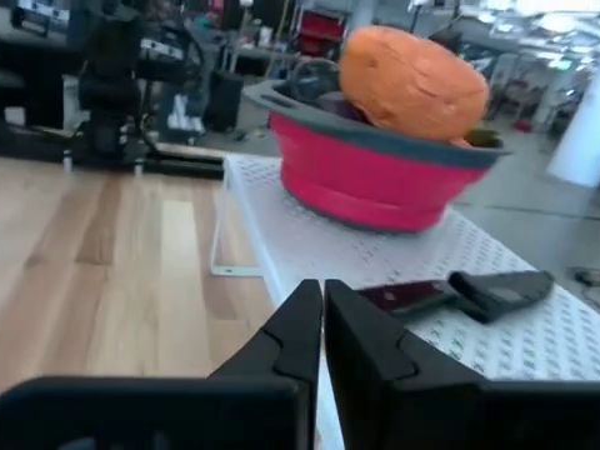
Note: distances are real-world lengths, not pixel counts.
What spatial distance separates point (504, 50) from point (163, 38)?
584.1 cm

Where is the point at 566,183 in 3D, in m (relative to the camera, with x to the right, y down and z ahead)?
(3.562, -0.559, 5.486)

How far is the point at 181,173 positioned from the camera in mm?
697

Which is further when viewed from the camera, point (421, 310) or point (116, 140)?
point (116, 140)

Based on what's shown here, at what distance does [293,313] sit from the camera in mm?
82

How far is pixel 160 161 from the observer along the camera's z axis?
0.70 meters

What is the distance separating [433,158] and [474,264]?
95mm

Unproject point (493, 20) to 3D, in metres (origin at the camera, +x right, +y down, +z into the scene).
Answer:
(2.378, -2.521, 5.031)

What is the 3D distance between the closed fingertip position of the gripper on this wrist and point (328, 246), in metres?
0.16

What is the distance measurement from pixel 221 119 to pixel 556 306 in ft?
14.26

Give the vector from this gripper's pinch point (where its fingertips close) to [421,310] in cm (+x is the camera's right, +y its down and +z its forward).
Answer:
(5.6, 2.6, 10.1)

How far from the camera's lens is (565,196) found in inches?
191.91

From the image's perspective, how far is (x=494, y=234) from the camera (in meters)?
3.21

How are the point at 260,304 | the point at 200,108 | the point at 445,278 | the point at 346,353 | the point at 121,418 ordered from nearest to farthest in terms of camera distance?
the point at 121,418 < the point at 346,353 < the point at 445,278 < the point at 260,304 < the point at 200,108

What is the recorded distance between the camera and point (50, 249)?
42.6 cm

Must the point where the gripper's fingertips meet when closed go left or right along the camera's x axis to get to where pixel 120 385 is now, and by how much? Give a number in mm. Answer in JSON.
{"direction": "left", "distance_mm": 22}

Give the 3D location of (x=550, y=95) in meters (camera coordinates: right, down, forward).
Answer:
(3.348, -1.730, 5.481)

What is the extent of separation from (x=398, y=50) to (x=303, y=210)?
0.430 feet

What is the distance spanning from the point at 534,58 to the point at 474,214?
10.027ft

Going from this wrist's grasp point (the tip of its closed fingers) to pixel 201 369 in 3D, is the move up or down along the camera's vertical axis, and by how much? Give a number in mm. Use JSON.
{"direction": "down", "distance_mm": 100}

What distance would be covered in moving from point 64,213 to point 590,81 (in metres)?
6.35

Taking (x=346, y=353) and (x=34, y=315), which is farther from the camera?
(x=34, y=315)

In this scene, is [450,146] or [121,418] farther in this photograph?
[450,146]

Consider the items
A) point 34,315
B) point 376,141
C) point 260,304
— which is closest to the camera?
point 376,141

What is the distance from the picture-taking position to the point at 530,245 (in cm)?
316.0

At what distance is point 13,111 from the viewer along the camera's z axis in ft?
2.64

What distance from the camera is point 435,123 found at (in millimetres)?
237
